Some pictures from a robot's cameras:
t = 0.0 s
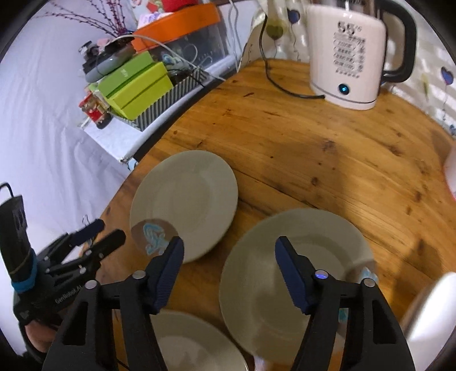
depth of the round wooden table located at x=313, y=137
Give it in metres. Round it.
Depth: 0.21 meters.

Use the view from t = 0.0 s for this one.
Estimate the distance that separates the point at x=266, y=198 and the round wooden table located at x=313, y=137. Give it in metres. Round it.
roughly 0.12 meters

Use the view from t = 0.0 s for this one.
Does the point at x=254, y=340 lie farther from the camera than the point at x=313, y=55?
no

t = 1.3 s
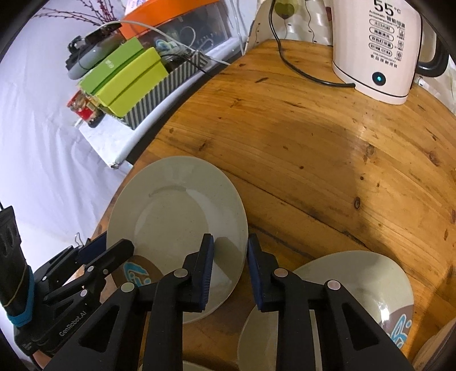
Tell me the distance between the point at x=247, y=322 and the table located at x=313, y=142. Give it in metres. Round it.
~0.17 meters

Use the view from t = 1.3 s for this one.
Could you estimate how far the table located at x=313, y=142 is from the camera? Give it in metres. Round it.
Approximately 0.16 meters.

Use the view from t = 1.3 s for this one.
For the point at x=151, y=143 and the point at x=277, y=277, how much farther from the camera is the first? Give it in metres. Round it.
The point at x=151, y=143 is 0.17 meters farther back.

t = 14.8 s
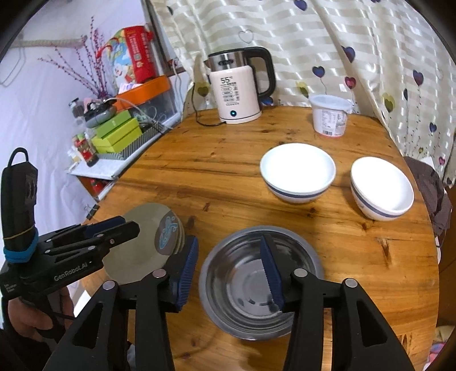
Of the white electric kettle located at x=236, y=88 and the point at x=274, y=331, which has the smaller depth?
The point at x=274, y=331 is closest.

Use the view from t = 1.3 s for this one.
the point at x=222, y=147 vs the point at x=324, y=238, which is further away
My answer is the point at x=222, y=147.

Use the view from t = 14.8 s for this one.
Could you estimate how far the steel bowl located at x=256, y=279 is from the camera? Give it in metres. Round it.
0.19 meters.

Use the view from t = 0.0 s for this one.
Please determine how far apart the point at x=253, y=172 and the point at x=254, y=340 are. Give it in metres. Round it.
Roughly 0.19 meters.

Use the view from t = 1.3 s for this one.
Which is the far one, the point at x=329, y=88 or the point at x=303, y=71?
My answer is the point at x=303, y=71.

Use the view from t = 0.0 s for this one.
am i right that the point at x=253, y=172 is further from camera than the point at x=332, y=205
yes

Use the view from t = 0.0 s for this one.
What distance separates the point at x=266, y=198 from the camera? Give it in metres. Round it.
It's roughly 0.19 meters from the lens.

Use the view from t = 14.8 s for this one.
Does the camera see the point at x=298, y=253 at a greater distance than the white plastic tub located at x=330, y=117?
no

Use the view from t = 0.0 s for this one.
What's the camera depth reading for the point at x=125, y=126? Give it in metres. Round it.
The point at x=125, y=126 sits about 0.40 meters away.

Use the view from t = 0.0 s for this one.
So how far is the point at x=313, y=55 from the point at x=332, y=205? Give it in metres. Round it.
They're about 0.25 meters apart.

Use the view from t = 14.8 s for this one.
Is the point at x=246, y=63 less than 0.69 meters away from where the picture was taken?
yes

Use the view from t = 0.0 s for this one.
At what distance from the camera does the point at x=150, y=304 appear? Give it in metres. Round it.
0.06 meters, roughly.

